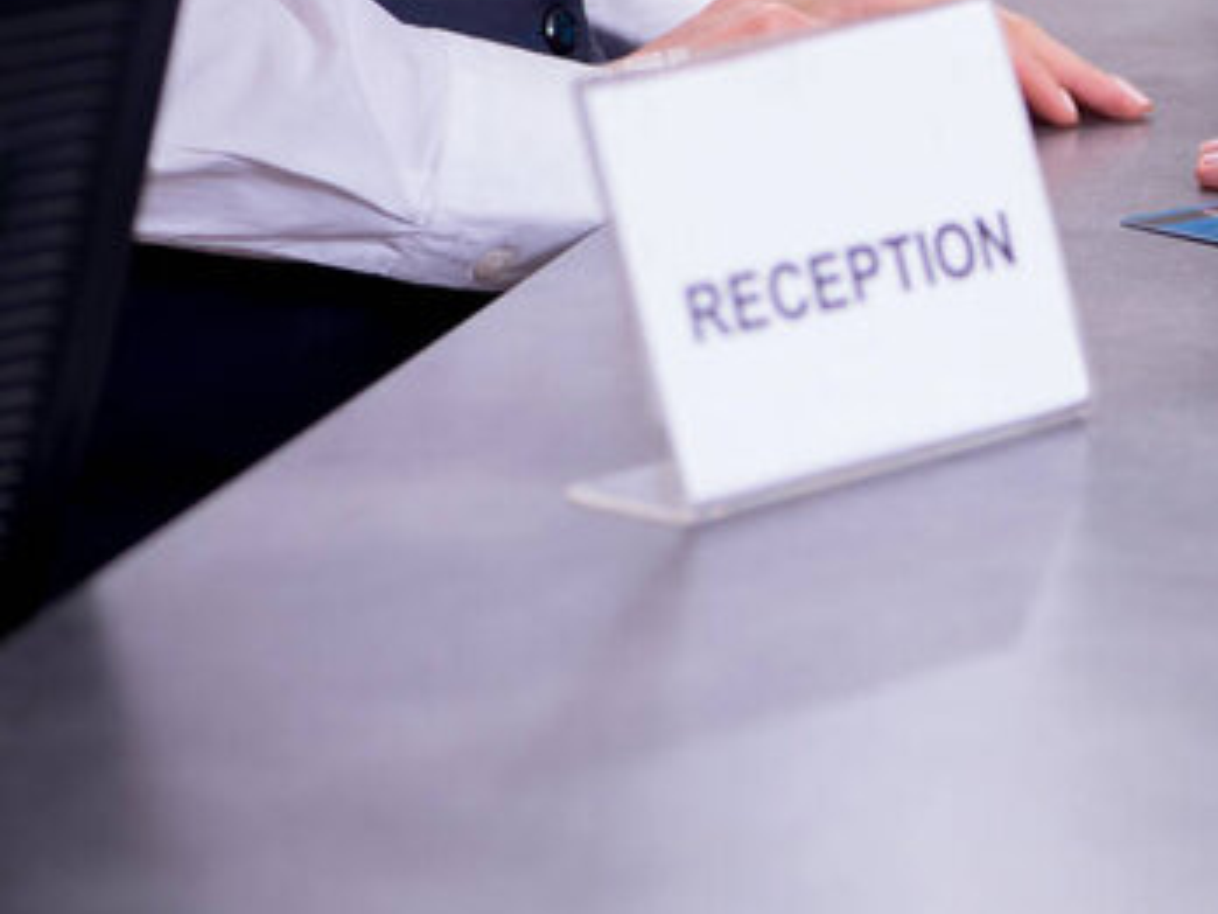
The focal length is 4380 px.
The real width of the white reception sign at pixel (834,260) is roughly 20.1 centimeters.
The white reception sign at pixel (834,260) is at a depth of 155.2 centimeters.
